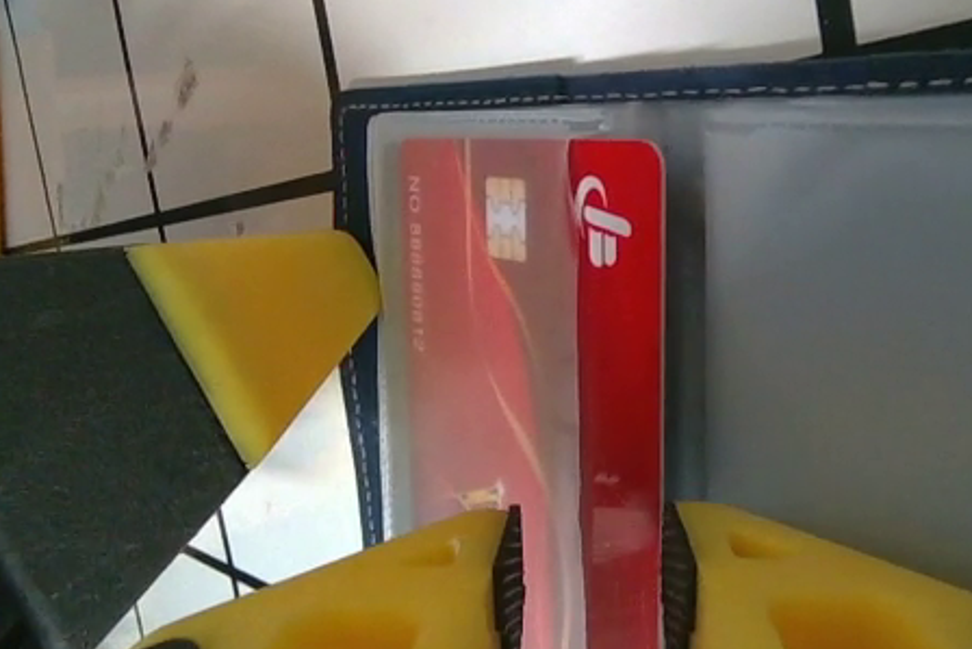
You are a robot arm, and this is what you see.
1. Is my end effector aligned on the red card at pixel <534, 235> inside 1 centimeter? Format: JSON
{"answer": false}
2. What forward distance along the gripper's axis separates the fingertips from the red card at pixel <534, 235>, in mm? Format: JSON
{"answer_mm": 30}
